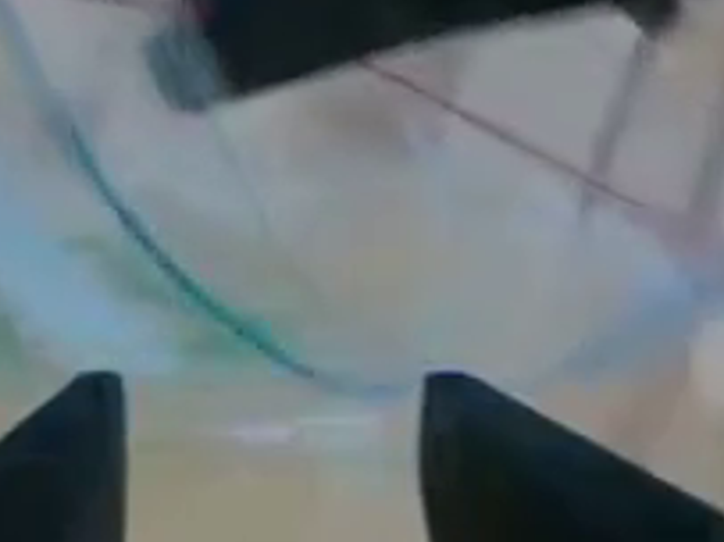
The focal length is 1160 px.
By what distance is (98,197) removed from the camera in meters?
0.308

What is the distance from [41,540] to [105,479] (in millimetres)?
14

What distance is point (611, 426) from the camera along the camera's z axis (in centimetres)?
33.1

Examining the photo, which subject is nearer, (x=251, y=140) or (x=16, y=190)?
(x=16, y=190)

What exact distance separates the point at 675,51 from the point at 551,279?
9.9cm

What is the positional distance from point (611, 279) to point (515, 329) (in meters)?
0.036

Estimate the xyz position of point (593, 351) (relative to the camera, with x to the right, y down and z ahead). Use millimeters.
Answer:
(62, 22, 338)

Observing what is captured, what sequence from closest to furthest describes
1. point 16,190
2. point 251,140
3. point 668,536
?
point 668,536
point 16,190
point 251,140

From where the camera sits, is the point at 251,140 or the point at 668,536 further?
the point at 251,140

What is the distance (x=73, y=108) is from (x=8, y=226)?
41mm

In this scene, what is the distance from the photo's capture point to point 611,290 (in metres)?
0.349

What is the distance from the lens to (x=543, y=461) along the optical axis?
0.287 ft

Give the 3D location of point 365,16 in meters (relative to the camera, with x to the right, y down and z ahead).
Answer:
(0.000, -0.039, 0.177)

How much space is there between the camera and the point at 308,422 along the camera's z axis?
0.995ft

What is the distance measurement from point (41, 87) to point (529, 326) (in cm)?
15.2

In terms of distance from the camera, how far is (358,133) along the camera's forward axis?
34.3 centimetres

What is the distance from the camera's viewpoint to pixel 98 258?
30.2 cm

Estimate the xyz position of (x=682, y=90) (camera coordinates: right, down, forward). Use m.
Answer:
(0.098, -0.057, 0.387)

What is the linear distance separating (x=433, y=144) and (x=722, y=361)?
0.101 m

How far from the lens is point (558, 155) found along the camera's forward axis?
36.2 centimetres

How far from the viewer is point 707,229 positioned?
0.368m

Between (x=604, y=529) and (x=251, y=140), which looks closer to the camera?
(x=604, y=529)

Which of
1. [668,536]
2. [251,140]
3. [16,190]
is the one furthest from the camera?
[251,140]
